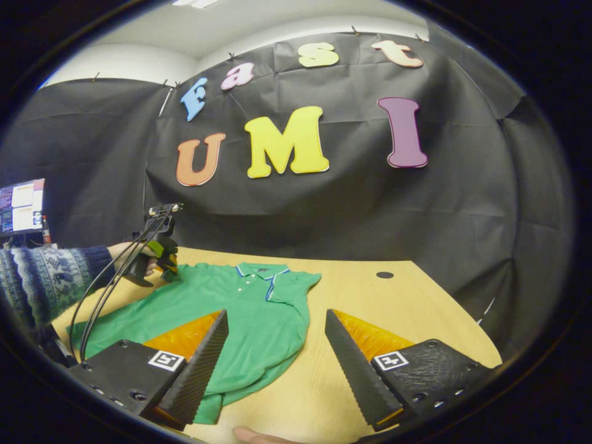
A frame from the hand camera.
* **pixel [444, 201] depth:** 54.8 cm
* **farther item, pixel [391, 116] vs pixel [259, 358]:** Pixel [391, 116]
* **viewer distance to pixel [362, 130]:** 60.6 cm
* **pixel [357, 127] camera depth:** 61.2 cm
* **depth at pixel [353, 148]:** 63.4 cm
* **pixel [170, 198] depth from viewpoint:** 90.1 cm
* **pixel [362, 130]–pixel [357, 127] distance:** 2.2 cm
